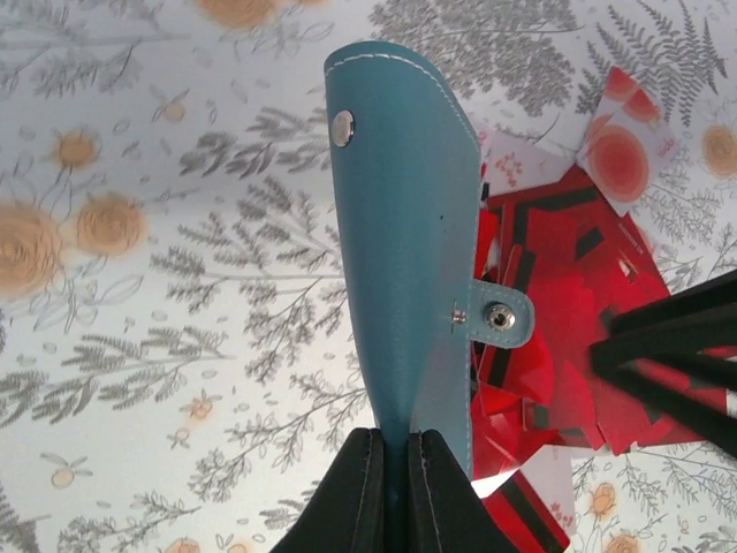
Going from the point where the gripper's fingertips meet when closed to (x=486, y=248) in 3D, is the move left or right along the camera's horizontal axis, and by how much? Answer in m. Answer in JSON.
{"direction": "right", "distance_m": 0.065}

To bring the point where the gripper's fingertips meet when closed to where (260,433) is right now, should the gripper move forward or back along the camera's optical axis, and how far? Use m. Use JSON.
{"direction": "forward", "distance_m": 0.159}

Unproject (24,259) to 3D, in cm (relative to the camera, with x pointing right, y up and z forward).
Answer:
(-15.5, 0.8, 22.9)

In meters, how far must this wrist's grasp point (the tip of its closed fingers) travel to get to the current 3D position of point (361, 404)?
0.179

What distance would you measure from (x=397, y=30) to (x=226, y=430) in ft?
0.797

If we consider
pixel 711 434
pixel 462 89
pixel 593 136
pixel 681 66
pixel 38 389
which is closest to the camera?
pixel 711 434

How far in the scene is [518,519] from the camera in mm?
291

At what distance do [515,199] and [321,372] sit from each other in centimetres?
15.7

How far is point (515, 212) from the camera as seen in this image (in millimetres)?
304

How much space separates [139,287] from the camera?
0.242 m

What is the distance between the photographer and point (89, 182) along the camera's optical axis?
24.0 cm

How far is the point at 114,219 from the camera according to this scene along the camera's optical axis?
0.793 feet

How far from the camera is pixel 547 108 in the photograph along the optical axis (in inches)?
12.70

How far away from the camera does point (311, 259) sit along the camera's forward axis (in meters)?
0.268

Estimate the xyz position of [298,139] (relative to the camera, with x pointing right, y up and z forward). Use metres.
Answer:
(-0.037, 0.074, 0.271)

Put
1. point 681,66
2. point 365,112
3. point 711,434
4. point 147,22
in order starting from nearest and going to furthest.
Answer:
point 365,112 → point 711,434 → point 147,22 → point 681,66

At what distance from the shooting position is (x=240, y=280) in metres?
0.257

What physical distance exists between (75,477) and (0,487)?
0.028 meters

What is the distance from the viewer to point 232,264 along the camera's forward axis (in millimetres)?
256

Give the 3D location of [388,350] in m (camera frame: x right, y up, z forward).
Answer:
(0.003, -0.012, 0.081)

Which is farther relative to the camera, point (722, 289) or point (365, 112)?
point (722, 289)

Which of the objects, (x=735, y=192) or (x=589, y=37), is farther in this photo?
(x=735, y=192)

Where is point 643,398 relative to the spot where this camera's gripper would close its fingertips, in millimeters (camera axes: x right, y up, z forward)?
(109, -16, 107)

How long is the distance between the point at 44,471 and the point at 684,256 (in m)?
0.406

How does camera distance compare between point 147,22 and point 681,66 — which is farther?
point 681,66

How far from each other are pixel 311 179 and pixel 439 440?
0.684ft
